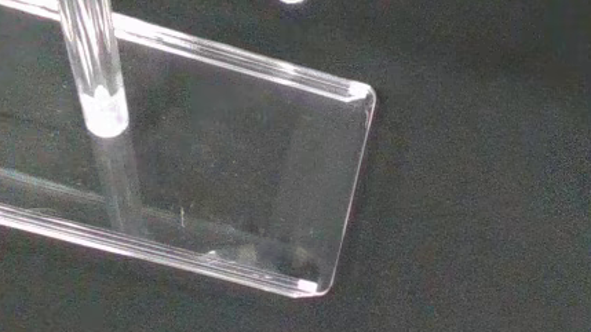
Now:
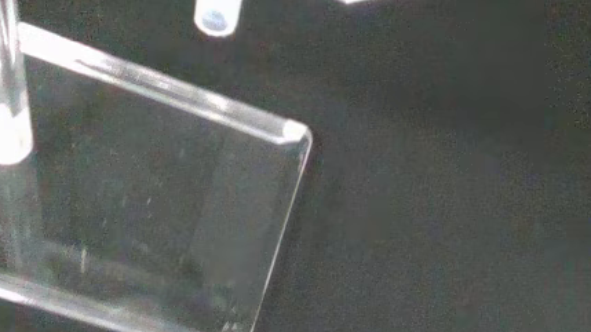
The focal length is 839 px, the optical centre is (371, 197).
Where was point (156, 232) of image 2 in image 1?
[242, 190]
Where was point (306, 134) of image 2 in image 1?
[370, 92]
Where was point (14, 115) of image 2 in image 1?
[112, 93]
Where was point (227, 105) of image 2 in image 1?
[297, 72]
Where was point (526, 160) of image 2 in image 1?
[583, 102]
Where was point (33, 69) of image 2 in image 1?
[126, 52]
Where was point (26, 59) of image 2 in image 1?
[120, 43]
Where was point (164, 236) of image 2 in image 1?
[249, 193]
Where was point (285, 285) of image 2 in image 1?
[360, 232]
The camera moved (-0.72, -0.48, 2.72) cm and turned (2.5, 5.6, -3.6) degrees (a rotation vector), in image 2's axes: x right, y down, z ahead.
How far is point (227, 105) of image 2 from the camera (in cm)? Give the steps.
In image 1: (297, 72)
Lens distortion: small
With the camera's turn undone = (297, 72) rotated by (-2.5, -5.6, 3.6) degrees = (221, 101)
Parallax in x = 221 - 227 = -6 px, too small to triangulate
Depth: about 33.2 cm
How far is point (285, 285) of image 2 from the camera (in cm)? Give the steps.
In image 1: (360, 232)
Lens distortion: small
With the camera's turn undone = (360, 232) rotated by (-2.5, -5.6, 3.6) degrees = (274, 266)
Parallax in y = 266 - 285 = -19 px
Pixels from centre = 266 - 197 = 69 px
Depth = (focal length * move down - pixels from centre * move ahead) / parallax = (839 * (-0.48) - 69 * 2.72) / (-19) = (-402.72 - 187.68) / (-19) = -590.4 / (-19) = 31.1 cm
